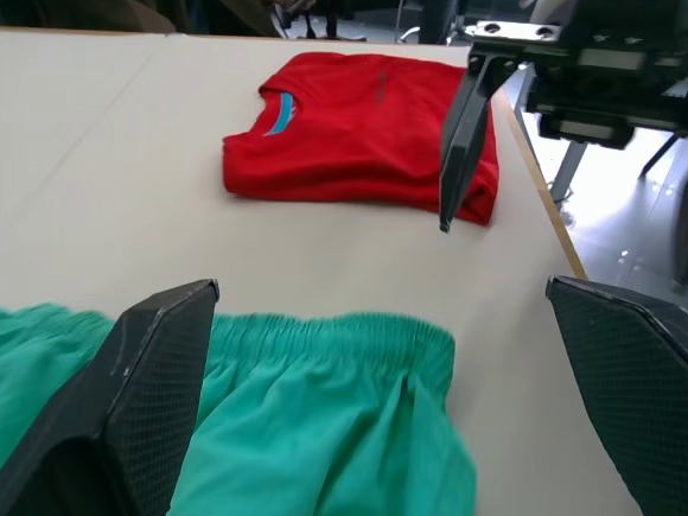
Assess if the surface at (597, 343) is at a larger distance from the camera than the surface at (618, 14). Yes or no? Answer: No.
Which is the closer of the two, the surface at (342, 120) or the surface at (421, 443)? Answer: The surface at (421, 443).
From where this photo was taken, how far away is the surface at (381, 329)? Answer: 219 mm.
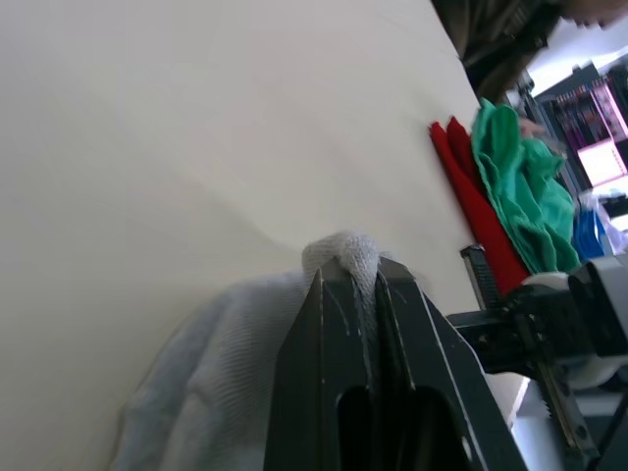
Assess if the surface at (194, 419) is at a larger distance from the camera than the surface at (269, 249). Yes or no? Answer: No.
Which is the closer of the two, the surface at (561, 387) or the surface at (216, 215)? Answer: The surface at (216, 215).
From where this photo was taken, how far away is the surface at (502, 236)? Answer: 356 mm.
